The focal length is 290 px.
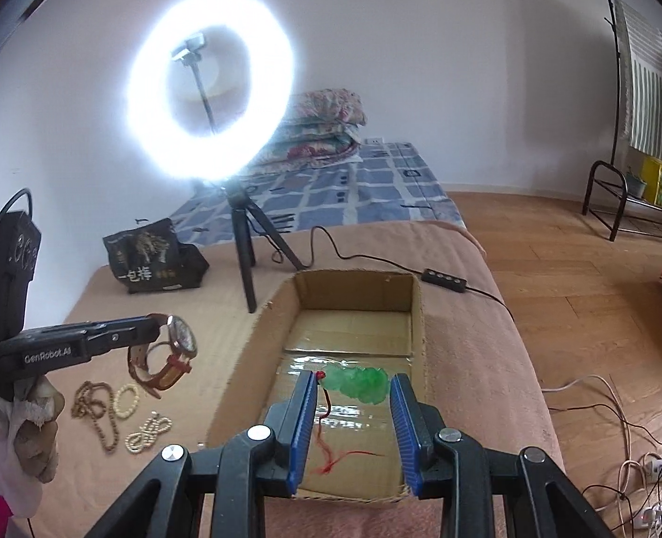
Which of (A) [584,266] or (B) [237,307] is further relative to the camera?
(A) [584,266]

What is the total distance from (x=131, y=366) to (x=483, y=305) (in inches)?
16.39

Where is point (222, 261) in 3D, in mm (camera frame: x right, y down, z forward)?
(-228, -21, 578)

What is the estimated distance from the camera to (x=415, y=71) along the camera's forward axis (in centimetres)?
122.3

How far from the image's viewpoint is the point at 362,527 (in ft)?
0.550

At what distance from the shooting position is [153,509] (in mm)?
43

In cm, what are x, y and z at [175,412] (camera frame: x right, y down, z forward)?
(-19.8, 17.1, 29.0)

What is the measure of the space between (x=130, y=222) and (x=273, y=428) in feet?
3.388

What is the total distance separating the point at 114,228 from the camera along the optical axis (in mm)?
747

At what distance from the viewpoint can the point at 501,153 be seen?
4.567 feet

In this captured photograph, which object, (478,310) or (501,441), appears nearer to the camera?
(501,441)

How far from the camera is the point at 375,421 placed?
0.247 m

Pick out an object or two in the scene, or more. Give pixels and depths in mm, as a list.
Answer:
- jade (361, 385): 117 mm
- box (356, 283): 365 mm

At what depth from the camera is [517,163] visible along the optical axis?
1401 millimetres

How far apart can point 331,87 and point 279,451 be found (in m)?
1.622

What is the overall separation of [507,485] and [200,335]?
433mm

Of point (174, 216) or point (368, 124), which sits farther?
point (368, 124)

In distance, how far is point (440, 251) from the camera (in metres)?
0.485
